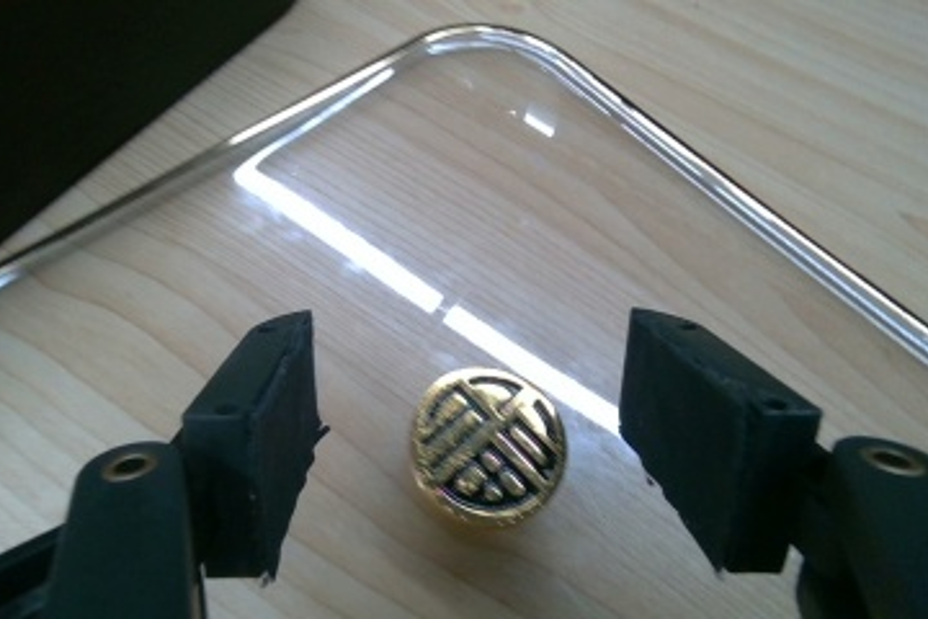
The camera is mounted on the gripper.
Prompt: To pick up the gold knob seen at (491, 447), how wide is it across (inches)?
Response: Approximately 1.3 inches

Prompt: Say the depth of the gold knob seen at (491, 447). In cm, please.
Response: Approximately 11.8 centimeters

